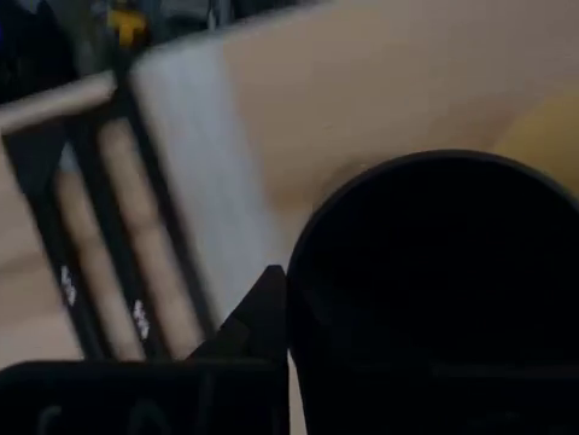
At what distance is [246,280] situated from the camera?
223 mm

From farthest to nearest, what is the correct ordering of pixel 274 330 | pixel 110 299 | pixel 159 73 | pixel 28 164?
pixel 110 299 > pixel 28 164 > pixel 159 73 > pixel 274 330

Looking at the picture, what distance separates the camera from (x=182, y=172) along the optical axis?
0.701ft

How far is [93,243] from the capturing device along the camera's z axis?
0.358m

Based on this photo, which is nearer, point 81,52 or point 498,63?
point 498,63

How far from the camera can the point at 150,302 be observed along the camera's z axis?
0.360 m

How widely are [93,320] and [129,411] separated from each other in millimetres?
375

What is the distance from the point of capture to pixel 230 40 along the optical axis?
20.7 cm

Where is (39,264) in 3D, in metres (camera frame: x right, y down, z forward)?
(-0.243, 0.045, 0.357)

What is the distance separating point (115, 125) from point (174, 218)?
18.1cm

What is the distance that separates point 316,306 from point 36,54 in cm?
100.4

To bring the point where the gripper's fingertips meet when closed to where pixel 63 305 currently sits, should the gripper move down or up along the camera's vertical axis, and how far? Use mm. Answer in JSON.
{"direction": "down", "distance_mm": 66}

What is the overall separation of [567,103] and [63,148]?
14.38 inches

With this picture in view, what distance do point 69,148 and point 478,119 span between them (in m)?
0.317

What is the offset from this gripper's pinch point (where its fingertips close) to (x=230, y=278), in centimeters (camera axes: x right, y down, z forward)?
(-3.5, 1.5, 11.2)

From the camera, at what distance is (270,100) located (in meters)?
0.213

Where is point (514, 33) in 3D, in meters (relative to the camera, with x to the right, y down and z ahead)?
(0.119, -0.098, 0.217)

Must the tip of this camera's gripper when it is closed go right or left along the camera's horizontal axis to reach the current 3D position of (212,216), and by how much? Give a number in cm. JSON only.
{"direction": "left", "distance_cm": 4.4}

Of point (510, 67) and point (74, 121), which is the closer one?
point (510, 67)

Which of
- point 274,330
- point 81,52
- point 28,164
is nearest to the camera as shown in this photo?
point 274,330

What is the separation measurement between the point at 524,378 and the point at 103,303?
39.2 cm

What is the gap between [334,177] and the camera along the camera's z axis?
0.723 ft

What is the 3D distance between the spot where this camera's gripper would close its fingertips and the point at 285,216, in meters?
0.113

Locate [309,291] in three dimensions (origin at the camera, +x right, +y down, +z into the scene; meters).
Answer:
(0.004, 0.016, 0.087)

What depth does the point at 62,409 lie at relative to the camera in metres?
0.033

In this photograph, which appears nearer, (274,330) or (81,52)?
(274,330)

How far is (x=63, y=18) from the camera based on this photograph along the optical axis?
0.927m
